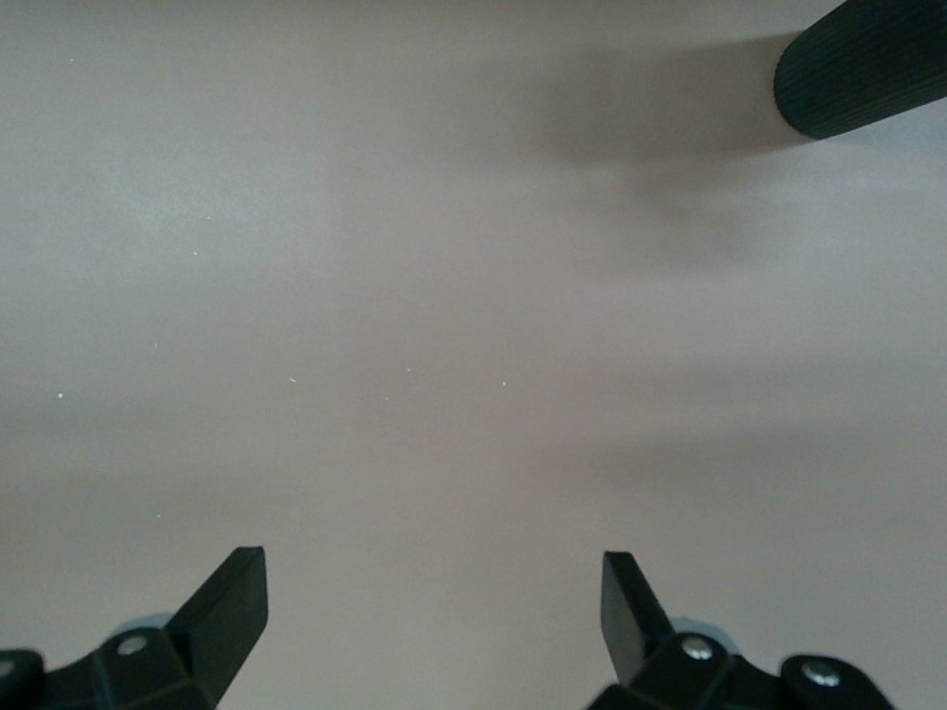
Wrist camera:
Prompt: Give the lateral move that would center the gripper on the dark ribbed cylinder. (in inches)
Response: right: 11.2 in

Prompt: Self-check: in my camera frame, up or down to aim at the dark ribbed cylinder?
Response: up

